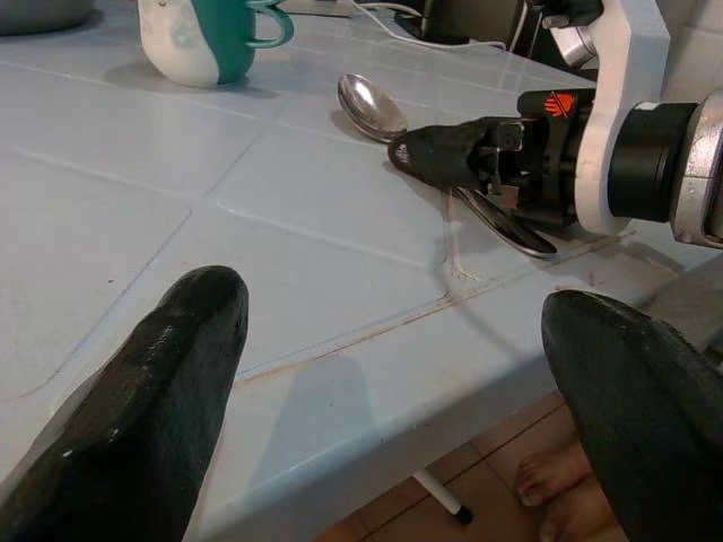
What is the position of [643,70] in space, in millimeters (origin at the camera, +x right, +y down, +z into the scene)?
(108, -77, 175)

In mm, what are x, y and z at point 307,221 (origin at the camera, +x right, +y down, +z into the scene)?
(-27, -24, 220)

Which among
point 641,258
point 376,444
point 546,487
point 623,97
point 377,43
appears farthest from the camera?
point 546,487

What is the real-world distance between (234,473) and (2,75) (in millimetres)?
341

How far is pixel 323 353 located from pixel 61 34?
414mm

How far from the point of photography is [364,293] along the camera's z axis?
188 millimetres

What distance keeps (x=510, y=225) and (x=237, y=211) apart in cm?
13.2

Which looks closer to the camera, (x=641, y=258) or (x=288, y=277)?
(x=288, y=277)

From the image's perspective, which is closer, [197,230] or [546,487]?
[197,230]

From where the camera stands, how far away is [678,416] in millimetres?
62

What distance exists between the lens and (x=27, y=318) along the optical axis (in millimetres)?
153

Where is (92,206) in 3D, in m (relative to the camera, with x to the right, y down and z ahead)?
(-0.124, -0.030, 0.207)

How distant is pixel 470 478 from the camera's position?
0.891 m

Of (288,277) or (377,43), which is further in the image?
(377,43)

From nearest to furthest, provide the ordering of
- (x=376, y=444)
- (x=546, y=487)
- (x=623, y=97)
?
(x=376, y=444), (x=623, y=97), (x=546, y=487)

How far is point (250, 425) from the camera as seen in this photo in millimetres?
133

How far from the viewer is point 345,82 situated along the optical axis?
0.298 m

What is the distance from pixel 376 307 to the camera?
18.2cm

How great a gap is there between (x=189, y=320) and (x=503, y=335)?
13.4 cm

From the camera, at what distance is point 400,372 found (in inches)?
6.23

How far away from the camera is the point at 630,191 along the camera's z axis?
0.581 ft

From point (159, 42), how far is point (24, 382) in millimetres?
237

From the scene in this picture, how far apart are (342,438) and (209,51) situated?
26.7cm
